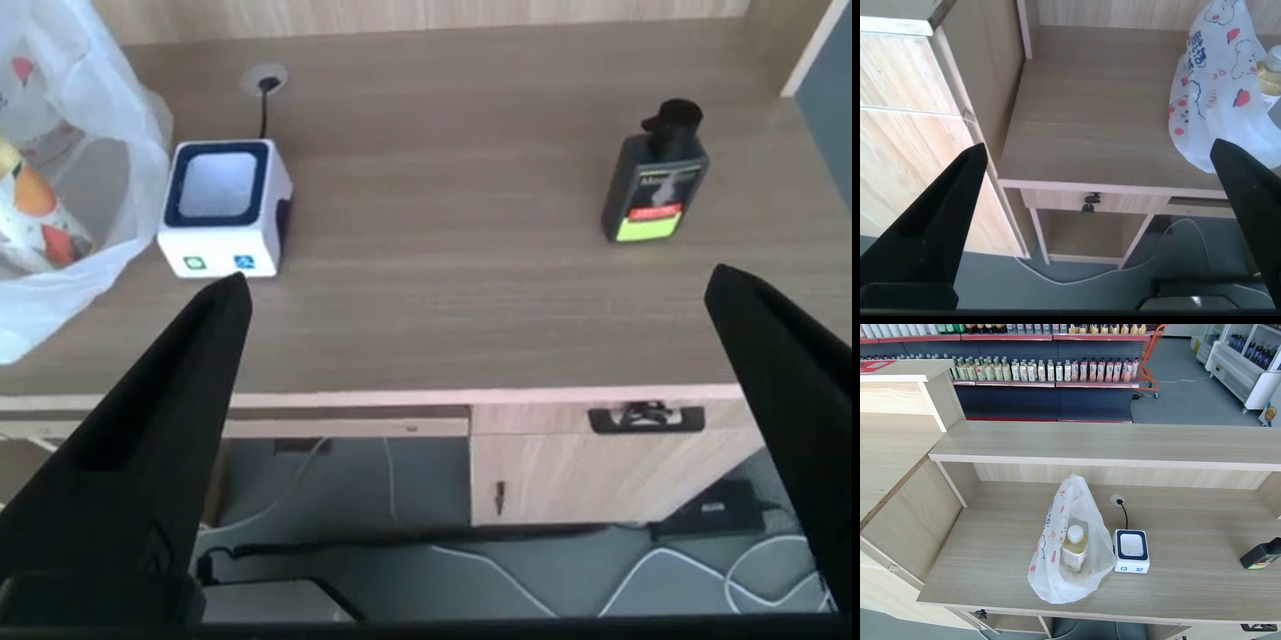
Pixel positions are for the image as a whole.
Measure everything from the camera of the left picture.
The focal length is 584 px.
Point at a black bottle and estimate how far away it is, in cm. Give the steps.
Position in the image: (653, 179)
Edges: (617, 160), (698, 186)
Size in pixels = √((698 - 617)² + (186 - 160)²) = 85 px
Real size ≈ 6.8 cm
Depth = focal length · real size / size in pixels = 584 · 6.8 / 85 = 46.7 cm
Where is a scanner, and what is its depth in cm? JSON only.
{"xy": [224, 211], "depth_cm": 49.6}
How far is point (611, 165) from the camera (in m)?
0.57
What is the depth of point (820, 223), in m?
0.53
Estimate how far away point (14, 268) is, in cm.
50.3
